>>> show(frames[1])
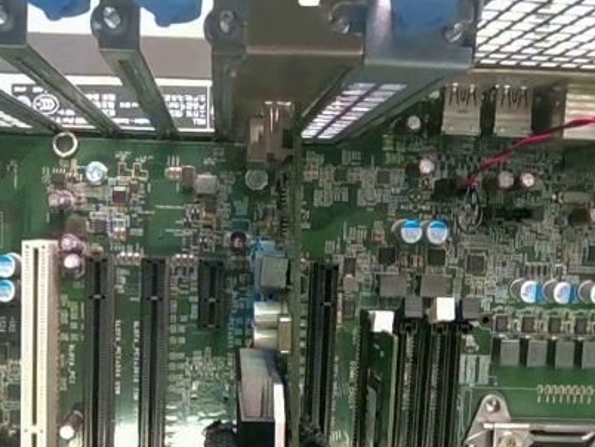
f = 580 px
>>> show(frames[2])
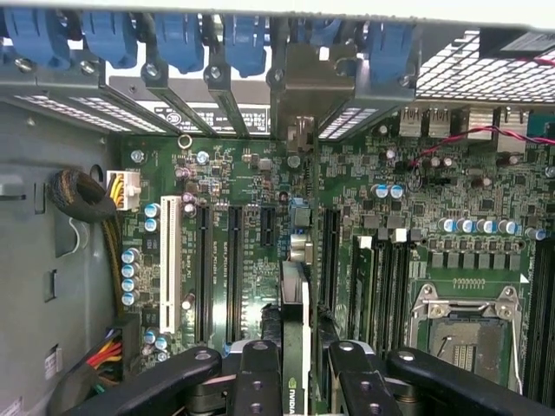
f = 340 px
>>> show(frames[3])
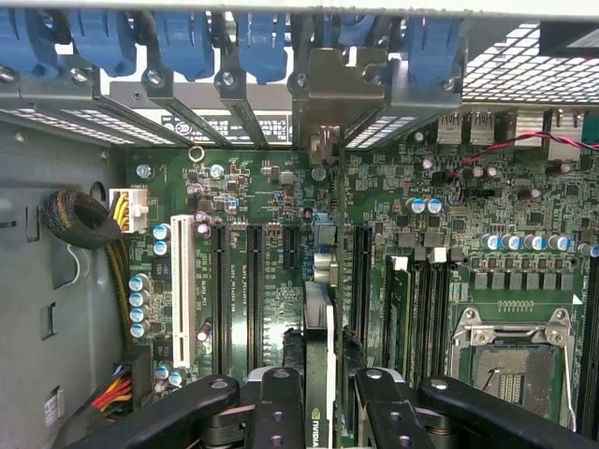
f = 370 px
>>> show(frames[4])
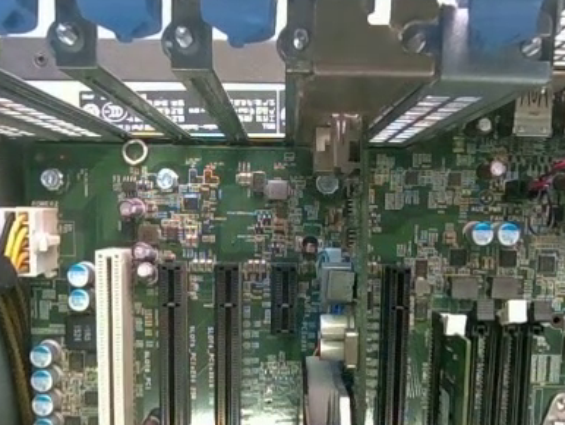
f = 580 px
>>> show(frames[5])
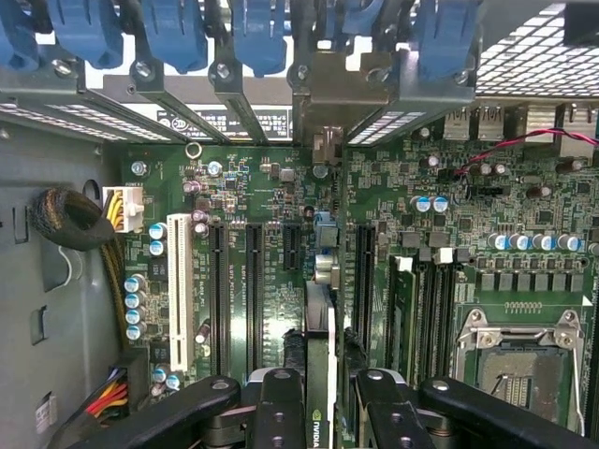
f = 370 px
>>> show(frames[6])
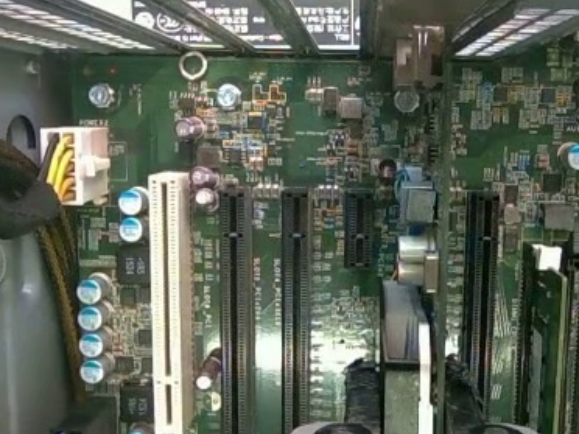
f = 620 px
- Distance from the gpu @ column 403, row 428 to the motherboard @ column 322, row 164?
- Approximately 3.8 in
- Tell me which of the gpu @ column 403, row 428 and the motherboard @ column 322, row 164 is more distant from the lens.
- The motherboard
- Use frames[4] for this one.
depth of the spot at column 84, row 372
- Approximately 8.3 in
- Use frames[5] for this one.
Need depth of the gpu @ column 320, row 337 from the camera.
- Approximately 5.4 in
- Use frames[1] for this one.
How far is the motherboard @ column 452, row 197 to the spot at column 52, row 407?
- Approximately 6.5 in
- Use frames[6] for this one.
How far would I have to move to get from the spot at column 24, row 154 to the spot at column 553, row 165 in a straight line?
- Approximately 6.6 in
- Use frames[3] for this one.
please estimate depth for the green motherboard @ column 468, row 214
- Approximately 8.5 in
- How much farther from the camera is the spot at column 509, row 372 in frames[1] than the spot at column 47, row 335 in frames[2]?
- 2.6 in
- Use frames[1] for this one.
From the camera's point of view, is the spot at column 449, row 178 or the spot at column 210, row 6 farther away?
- The spot at column 449, row 178
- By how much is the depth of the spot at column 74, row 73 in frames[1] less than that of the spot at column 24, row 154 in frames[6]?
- 2.9 in
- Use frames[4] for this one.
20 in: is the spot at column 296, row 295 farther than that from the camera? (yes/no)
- No
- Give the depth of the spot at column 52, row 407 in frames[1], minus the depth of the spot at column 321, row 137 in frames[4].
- 1.2 in
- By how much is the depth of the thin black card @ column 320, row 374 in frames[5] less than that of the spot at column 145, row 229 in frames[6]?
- 2.8 in
